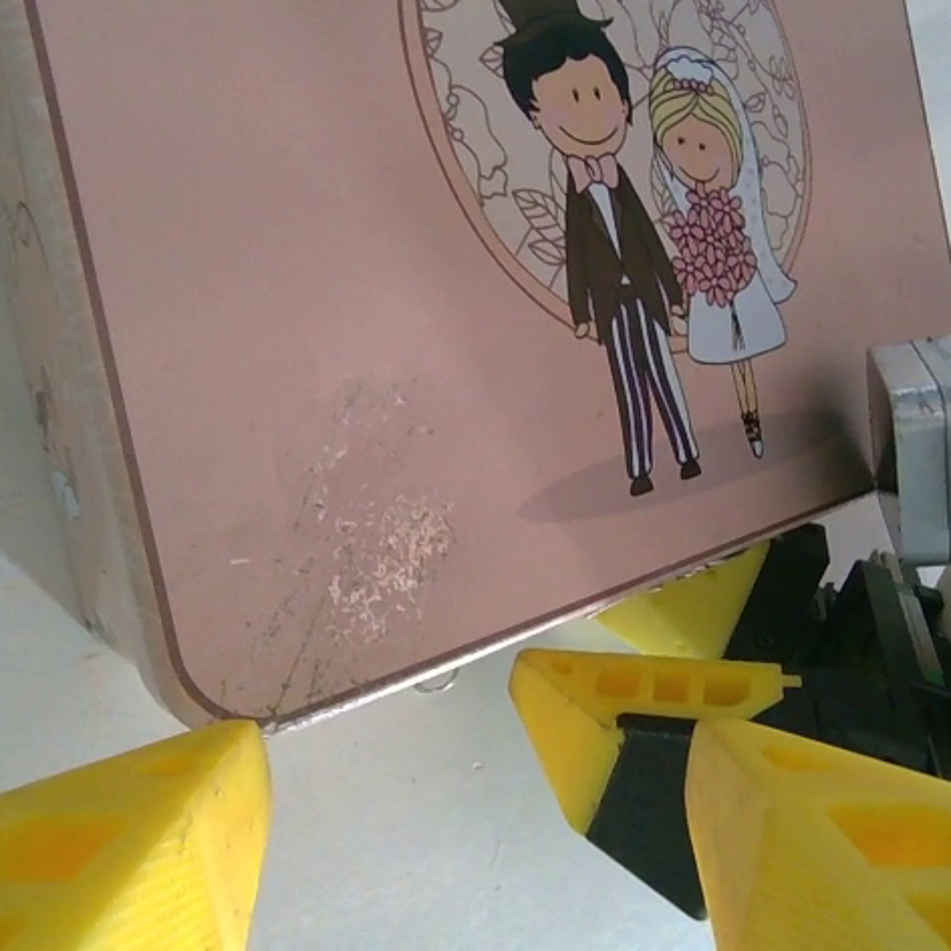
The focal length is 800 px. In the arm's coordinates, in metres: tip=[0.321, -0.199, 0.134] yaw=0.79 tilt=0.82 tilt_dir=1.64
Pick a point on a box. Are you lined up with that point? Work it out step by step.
Box: pixel (452, 311)
Spot straight below the gripper: (352, 719)
Offset right in the image ≈ 0.017 m
Offset up in the image ≈ 0.067 m
Image right, in the arm's axes = (cos(yaw), sin(yaw)) = (cos(0.79), sin(0.79)) = (0.704, 0.710)
Image up, in the arm's axes = (-sin(yaw), cos(yaw)) = (-0.710, 0.704)
Move = offset right · image right + offset up · image up = 0.017 · (0.704, 0.710) + 0.067 · (-0.710, 0.704) = (-0.036, 0.059) m
Goal = tip + move = (0.321, -0.199) + (-0.036, 0.059) = (0.285, -0.140) m
Distance to move = √((-0.036)² + 0.059²) = 0.069 m
Lined up (within 0.02 m)? 0.069 ≥ 0.02, so no
